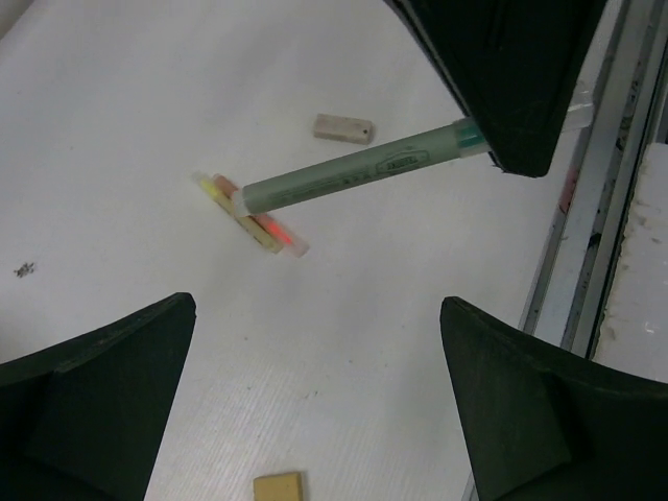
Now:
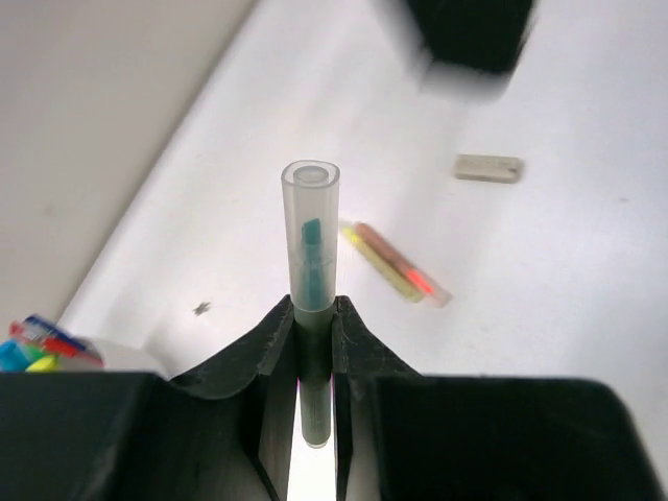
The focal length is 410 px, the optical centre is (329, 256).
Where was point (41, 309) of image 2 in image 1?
out of view
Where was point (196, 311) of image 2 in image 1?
[19, 273]
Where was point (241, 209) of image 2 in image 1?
[78, 157]
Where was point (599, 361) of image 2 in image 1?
[432, 296]
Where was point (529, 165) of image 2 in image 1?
[379, 129]
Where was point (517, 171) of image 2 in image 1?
[369, 133]
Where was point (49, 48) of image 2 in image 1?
out of view
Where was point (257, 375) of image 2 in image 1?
on the gripper
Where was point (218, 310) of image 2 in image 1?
[47, 270]
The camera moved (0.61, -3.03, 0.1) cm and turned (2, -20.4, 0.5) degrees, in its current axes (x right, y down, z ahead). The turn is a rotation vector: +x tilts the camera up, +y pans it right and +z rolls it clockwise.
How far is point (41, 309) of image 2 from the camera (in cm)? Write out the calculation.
Match in image 1: out of view, so can't triangulate
Depth by eye ≈ 58.9 cm
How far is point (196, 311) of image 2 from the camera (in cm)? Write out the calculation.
Match in image 1: (19, 273)
Lens distortion: small
With the camera's turn undone = (19, 273) rotated by (-2, 20.4, -0.5) degrees = (206, 285)
Disparity in y = 285 - 311 = -26 px
Pixels from centre = 285 - 256 = 29 px
Depth = (focal length · move down - pixels from centre · move ahead) / disparity = (410 · (-3.03) - 29 · 0.1) / (-26) = (-1242.3 - 2.9) / (-26) = -1245.2 / (-26) = 47.9 cm
